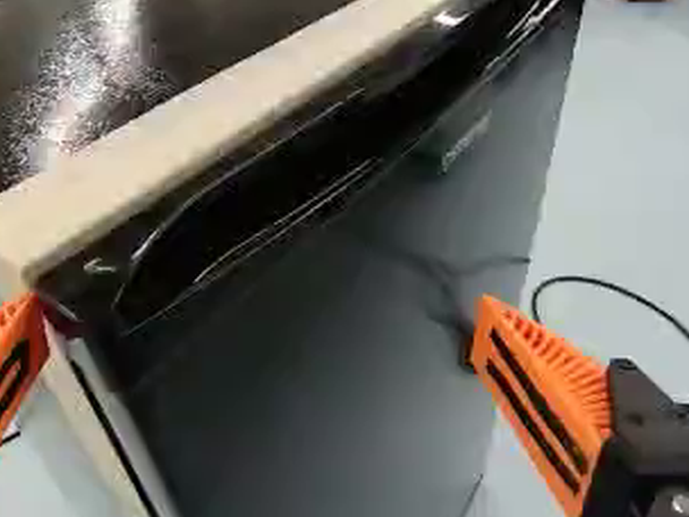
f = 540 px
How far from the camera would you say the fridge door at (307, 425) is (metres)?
Roughly 0.297 metres
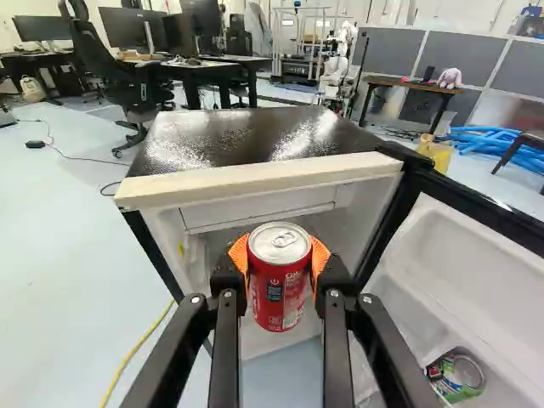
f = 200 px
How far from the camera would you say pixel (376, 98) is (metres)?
Roughly 2.873 metres
